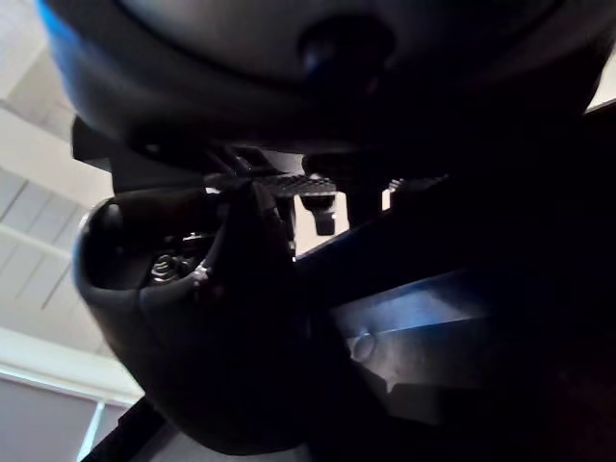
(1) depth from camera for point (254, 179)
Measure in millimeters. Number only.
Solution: 67
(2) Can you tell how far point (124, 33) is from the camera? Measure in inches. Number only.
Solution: 2.0
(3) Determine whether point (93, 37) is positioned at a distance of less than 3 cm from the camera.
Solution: No.
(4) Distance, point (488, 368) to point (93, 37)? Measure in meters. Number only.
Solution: 0.102
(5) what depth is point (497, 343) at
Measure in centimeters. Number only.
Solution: 6.5
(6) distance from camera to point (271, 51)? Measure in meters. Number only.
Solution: 0.059
